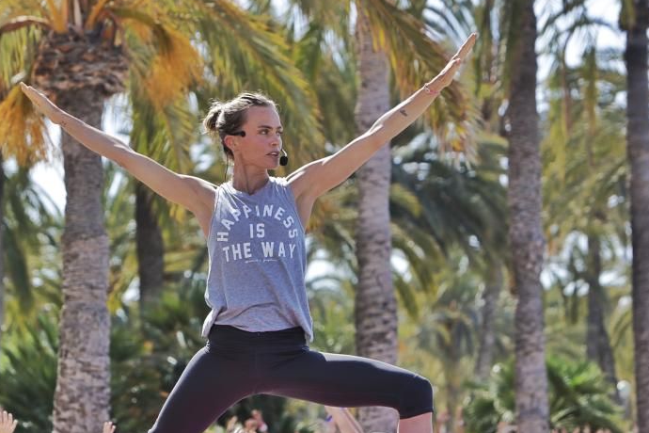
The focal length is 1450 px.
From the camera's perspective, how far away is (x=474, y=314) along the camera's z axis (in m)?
52.8

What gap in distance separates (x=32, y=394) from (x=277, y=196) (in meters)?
12.2

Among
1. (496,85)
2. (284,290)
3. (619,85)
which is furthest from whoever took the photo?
(619,85)

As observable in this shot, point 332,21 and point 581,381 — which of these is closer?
point 332,21

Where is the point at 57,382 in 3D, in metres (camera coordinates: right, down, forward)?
(-2.42, 1.51, 13.05)

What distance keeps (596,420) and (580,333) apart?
1169 inches

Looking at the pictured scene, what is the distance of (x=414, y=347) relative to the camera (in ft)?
173

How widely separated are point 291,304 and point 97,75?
794cm

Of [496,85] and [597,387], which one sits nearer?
[496,85]

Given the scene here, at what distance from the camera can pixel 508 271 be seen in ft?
90.2

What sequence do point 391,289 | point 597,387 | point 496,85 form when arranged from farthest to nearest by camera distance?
point 597,387, point 496,85, point 391,289

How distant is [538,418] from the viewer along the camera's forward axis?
16.9 meters

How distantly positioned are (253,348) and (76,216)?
328 inches

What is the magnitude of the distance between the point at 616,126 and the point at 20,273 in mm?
11568

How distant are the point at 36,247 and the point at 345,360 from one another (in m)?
22.1

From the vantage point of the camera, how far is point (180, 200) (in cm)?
538

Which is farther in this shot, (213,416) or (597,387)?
(597,387)

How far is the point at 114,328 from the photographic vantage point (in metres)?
19.3

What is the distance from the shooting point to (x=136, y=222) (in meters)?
23.3

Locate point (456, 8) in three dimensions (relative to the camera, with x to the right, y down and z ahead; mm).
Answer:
(1949, -3075, 21495)

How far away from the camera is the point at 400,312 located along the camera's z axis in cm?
4850

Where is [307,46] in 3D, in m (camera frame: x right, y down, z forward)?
(-0.21, -2.08, 17.79)

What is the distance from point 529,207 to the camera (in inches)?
686
